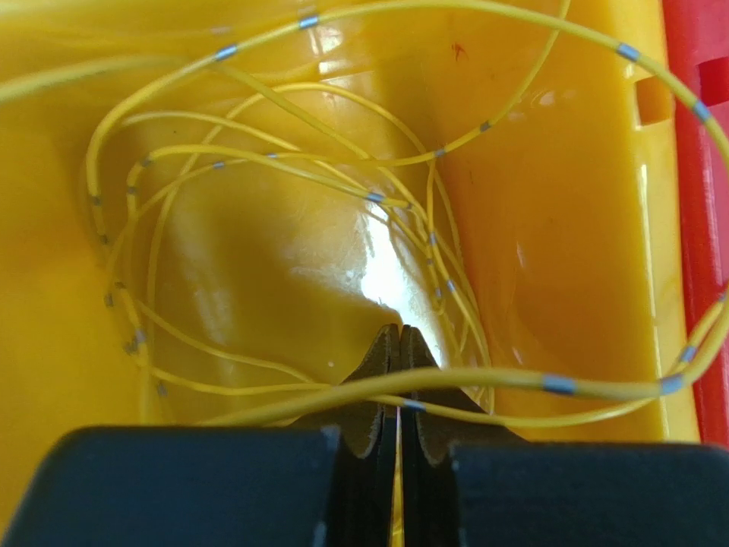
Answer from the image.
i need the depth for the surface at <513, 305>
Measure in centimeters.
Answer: Roughly 13.0 centimeters from the viewpoint.
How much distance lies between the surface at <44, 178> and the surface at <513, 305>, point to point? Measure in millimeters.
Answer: Somewhere around 118 millimeters.
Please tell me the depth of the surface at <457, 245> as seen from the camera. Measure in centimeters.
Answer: 15.1 centimeters from the camera.
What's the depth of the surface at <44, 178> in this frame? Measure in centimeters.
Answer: It's 11.7 centimeters away.
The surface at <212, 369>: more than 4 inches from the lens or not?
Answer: Yes.
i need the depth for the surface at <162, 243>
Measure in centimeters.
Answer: 13.8 centimeters, roughly.
